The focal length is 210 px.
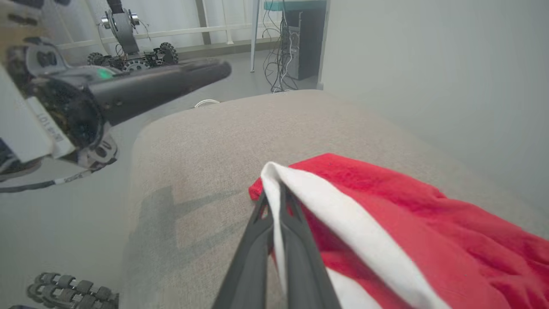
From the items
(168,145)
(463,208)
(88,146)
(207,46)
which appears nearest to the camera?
(88,146)

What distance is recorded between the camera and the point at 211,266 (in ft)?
0.69

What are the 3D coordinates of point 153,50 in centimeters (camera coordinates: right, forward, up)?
(-110.2, 190.1, 110.8)

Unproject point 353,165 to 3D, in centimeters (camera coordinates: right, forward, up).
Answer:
(8.6, 23.0, 0.7)

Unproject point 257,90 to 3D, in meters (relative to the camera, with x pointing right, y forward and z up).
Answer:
(-0.123, 1.603, 0.616)

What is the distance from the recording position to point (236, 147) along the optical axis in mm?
355

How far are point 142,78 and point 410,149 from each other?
387 millimetres

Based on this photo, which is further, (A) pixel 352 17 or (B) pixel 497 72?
(A) pixel 352 17

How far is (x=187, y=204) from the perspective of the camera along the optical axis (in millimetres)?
274

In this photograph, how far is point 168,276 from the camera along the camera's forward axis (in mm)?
212

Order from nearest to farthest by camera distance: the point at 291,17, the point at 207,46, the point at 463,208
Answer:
1. the point at 463,208
2. the point at 291,17
3. the point at 207,46

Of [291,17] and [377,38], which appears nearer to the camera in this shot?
[377,38]

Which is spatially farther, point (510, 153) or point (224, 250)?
point (510, 153)

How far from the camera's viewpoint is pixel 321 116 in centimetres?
43.8

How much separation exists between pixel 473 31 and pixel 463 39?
0.074ft

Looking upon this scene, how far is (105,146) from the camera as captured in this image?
0.428 feet

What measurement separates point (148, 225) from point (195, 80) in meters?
0.19

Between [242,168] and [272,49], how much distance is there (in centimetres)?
245.5

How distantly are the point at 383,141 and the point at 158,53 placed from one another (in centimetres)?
222.8

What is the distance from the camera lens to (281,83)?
1659mm

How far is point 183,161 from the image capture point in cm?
34.1

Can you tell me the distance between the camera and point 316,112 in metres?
0.46

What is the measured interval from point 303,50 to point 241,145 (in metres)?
1.40
